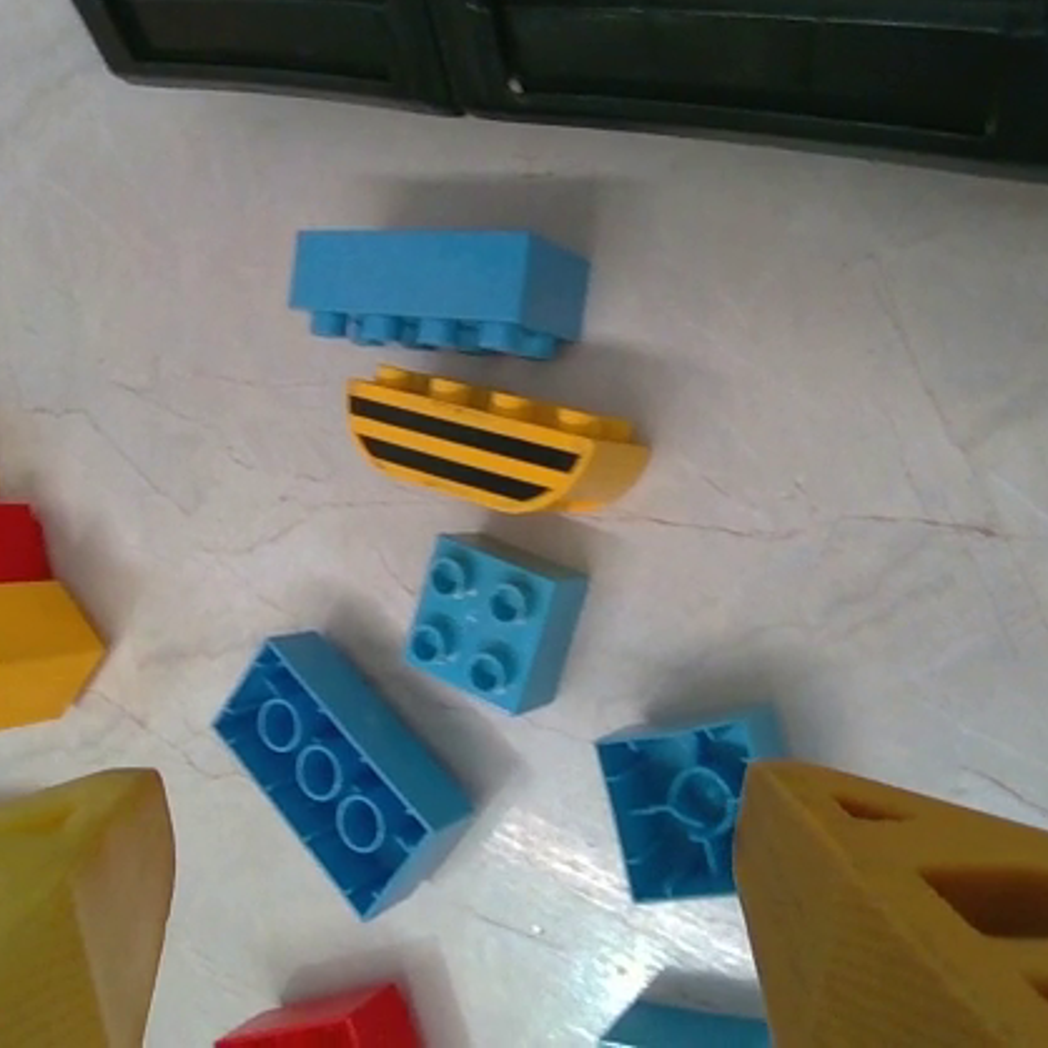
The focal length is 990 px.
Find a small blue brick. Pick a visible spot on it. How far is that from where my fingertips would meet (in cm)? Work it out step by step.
Where the fingertips would meet: pixel (450, 821), depth ≈ 9.3 cm
Small blue brick: pixel (673, 778), depth ≈ 20.1 cm
Ahead = object depth - fingertip depth = 20.1 - 9.3 = 10.8 cm
Right of the fingertips ≈ 4.7 cm
Down from the fingertips ≈ 3.2 cm
Total distance = √(ahead² + right² + down²) = √(10.8² + 4.7² + 3.2²) = 12.2 cm
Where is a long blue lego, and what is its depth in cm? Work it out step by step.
Pixel: (364, 796)
Opposite edges: (251, 665), (427, 871)
Size in pixels = √((427 - 251)² + (871 - 665)²) = 271 px
Physical size ≈ 6.6 cm
Depth = focal length × physical size / size in pixels = 990 × 6.6 / 271 = 24.1 cm
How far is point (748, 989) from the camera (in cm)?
20.2
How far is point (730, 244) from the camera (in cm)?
21.2
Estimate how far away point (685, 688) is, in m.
0.213
